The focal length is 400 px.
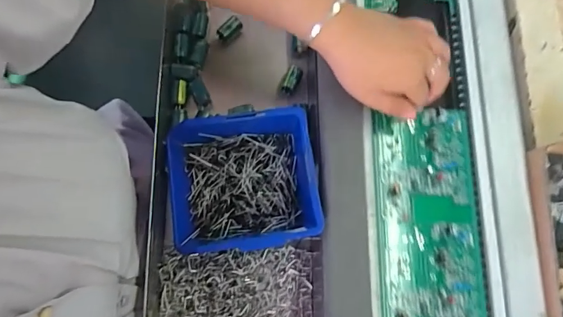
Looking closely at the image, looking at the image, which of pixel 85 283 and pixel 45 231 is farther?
pixel 85 283

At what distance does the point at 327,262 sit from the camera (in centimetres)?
36.5

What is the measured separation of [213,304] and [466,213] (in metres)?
0.253

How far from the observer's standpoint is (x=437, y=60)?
34.6 cm

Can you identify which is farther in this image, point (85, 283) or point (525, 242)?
point (525, 242)

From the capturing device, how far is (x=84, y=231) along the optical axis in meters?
0.266

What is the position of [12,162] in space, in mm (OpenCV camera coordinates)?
(-152, 2, 229)

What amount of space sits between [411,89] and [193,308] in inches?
11.04

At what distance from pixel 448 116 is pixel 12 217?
363 millimetres

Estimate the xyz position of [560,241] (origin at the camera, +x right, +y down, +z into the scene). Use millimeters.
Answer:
(257, 77, 373)

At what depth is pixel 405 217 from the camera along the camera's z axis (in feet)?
1.233

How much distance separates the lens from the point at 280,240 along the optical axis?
0.348 metres

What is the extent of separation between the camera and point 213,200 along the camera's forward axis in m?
0.386

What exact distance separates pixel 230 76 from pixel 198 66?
0.053 metres

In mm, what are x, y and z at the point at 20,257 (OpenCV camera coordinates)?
(-147, 56, 228)

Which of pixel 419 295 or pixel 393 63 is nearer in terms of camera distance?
pixel 393 63

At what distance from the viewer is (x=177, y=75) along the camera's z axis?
0.426m

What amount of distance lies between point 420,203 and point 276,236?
141 mm

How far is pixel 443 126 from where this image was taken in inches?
15.53

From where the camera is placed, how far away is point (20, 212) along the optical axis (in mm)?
229

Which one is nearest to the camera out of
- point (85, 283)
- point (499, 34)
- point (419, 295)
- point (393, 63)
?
point (85, 283)

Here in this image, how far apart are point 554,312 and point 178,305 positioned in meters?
0.334

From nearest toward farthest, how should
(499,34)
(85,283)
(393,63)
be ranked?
(85,283)
(393,63)
(499,34)
